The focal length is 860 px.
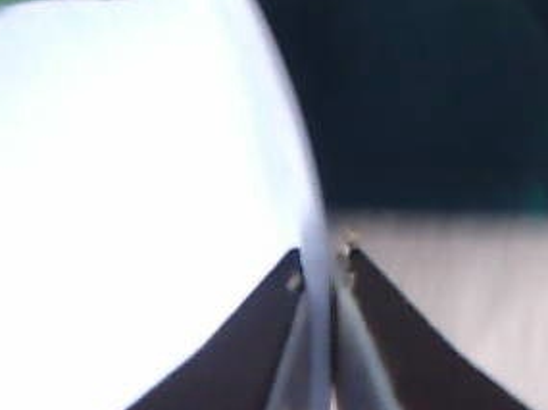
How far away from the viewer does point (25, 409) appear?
18.0 centimetres

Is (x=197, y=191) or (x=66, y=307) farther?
(x=66, y=307)

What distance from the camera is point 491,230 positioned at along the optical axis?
8.46 inches

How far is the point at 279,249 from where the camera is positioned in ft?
0.473

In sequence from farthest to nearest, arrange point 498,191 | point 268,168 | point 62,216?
1. point 498,191
2. point 62,216
3. point 268,168

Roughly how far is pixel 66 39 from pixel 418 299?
0.379ft

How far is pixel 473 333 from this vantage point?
0.220 m

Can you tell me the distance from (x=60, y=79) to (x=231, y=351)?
7.9cm

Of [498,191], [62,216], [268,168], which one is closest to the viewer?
[268,168]

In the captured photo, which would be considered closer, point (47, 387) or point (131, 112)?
point (131, 112)

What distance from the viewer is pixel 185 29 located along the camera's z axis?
14.3 cm

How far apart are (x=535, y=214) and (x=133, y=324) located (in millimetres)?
99

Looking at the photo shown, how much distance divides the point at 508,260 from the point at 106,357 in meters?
0.101

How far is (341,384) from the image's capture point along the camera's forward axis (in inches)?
4.66

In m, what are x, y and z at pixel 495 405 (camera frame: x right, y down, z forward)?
(0.022, 0.020, 0.088)

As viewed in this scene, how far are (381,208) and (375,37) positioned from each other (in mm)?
44

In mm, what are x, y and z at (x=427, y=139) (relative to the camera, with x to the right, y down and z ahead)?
(39, -16, 217)

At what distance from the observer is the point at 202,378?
94mm

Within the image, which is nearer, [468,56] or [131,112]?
[131,112]

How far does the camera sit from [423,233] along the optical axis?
0.732 ft

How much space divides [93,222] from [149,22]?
4.0 cm

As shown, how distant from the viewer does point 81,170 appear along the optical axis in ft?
0.534

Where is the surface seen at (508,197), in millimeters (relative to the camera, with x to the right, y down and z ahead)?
(57, -2, 208)
